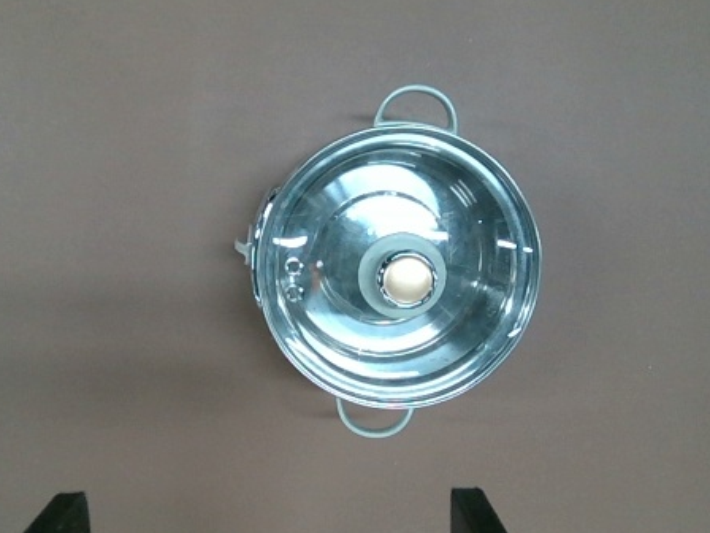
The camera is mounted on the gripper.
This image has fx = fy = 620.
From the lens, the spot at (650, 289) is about 68.0 centimetres away.
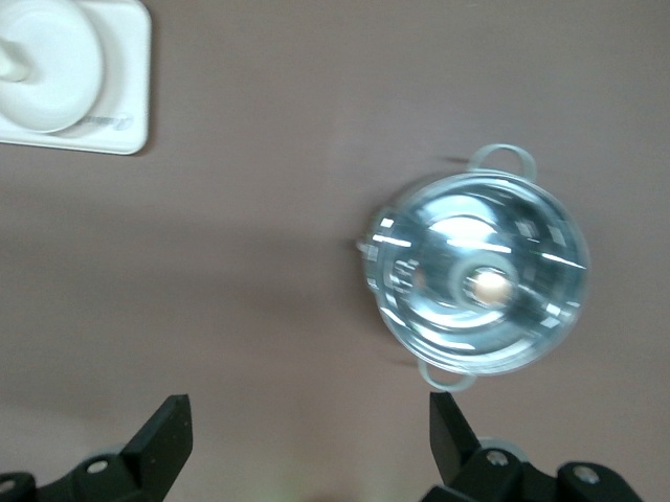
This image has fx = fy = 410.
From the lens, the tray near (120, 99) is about 60.4 centimetres away.
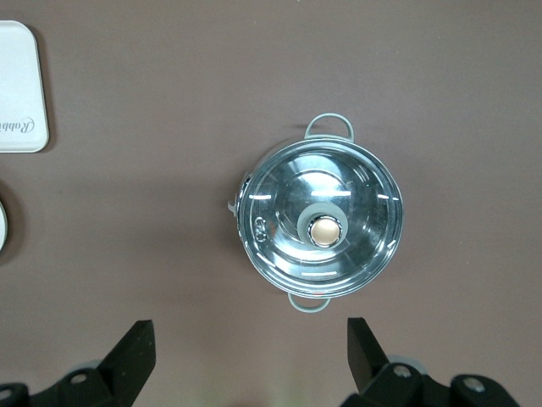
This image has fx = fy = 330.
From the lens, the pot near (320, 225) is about 43.3 centimetres away.
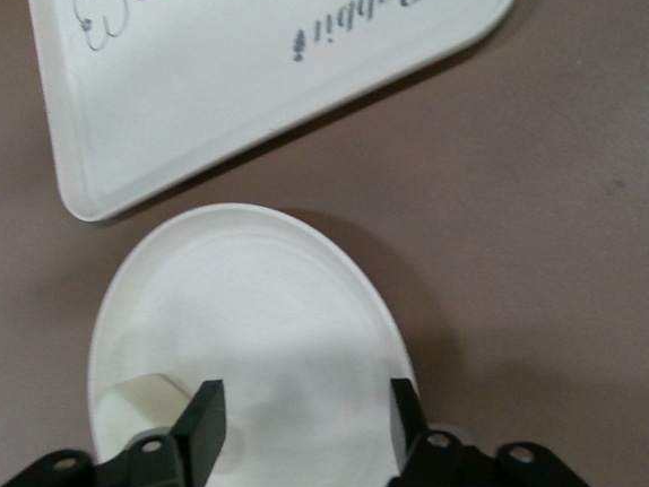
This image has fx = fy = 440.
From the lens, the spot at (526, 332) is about 18.1 centimetres away.
